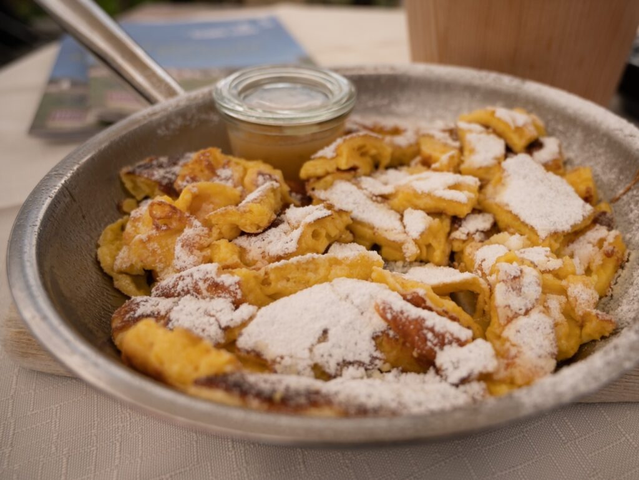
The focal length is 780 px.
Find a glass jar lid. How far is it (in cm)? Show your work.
Pixel: (284, 95)
Opposite edges: (213, 94), (354, 95)
Size in the image = sqrt((354 - 213)^2 + (95 - 94)^2) = 141 px
Actual size ≈ 6.6 cm
Depth = focal length * actual size / size in the image = 780 * 6.6 / 141 = 36.5 cm
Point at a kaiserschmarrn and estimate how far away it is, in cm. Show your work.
Pixel: (365, 268)
Opposite edges: (116, 288), (622, 245)
Size in the image = sqrt((622 - 116)^2 + (288 - 245)^2) = 508 px
Actual size ≈ 19.1 cm
Depth = focal length * actual size / size in the image = 780 * 19.1 / 508 = 29.3 cm
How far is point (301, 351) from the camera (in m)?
0.258
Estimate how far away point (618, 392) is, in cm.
28.5
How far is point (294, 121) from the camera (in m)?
0.341
